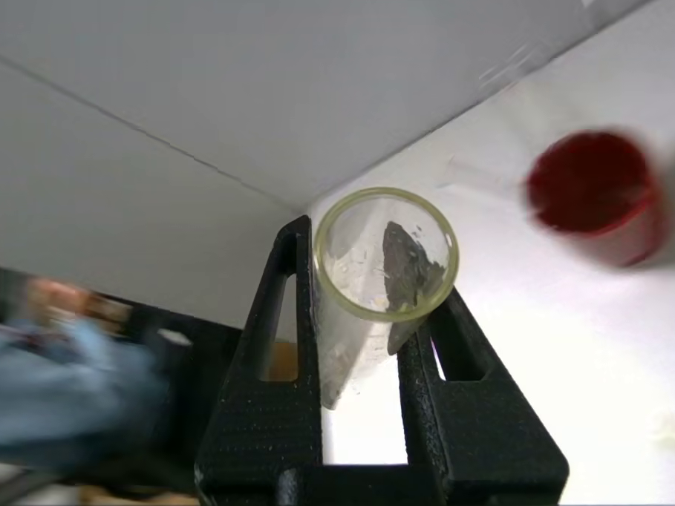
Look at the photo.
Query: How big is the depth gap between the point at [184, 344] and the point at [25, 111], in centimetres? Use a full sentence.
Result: The distance from the camera to the point at [184, 344] exceeds that to the point at [25, 111] by 79 centimetres.
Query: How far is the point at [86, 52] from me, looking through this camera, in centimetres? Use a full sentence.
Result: The estimated depth of the point at [86, 52] from the camera is 42 centimetres.
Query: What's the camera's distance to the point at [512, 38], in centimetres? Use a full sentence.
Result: The image puts the point at [512, 38] at a depth of 46 centimetres.
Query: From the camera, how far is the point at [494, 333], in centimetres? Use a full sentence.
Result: The z-distance from the camera to the point at [494, 333] is 44 centimetres.
